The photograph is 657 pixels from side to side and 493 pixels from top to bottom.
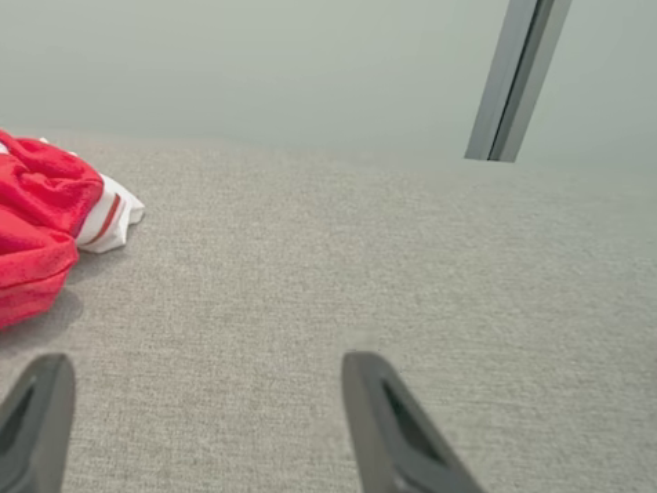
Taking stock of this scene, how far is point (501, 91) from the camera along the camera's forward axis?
697 mm

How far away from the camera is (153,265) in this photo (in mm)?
289

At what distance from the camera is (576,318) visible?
0.302 m

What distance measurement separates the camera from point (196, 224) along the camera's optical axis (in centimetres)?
32.7

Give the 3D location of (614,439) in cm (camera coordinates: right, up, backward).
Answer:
(9.7, -6.7, -24.5)

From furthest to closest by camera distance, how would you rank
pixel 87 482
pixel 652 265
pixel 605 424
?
pixel 652 265 → pixel 605 424 → pixel 87 482

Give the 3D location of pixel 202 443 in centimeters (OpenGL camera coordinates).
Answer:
(-4.0, -6.4, -21.3)

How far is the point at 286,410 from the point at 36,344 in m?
0.095

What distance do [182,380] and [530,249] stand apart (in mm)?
192

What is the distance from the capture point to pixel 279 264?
1.000 feet

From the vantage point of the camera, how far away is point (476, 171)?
0.426m

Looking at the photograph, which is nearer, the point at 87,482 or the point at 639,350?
the point at 87,482

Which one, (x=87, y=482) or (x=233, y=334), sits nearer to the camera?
(x=87, y=482)

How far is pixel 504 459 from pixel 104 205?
177 millimetres

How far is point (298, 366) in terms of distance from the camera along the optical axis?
24.9 cm

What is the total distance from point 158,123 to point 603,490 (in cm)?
54.7

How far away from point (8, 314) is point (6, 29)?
0.481 m

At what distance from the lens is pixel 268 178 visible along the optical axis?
381 mm

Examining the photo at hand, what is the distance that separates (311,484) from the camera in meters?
0.208

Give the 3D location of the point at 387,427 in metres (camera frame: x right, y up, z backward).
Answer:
(0.008, -0.024, -0.090)

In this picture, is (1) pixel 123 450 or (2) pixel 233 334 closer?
(1) pixel 123 450

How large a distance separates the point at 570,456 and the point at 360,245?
0.133 m

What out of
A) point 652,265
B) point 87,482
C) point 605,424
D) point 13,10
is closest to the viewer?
point 87,482
